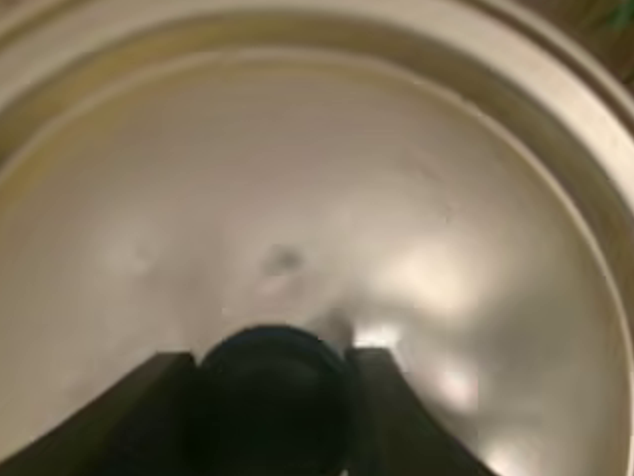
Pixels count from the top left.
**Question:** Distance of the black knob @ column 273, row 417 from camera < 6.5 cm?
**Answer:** Nope

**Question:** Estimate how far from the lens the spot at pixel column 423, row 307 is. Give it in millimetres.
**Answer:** Its depth is about 159 mm.

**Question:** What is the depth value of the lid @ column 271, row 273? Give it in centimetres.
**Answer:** Approximately 15.8 cm.

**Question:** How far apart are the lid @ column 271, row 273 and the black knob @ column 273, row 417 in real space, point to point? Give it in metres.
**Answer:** Approximately 0.041 m.

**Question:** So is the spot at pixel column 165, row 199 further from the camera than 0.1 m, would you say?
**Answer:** Yep

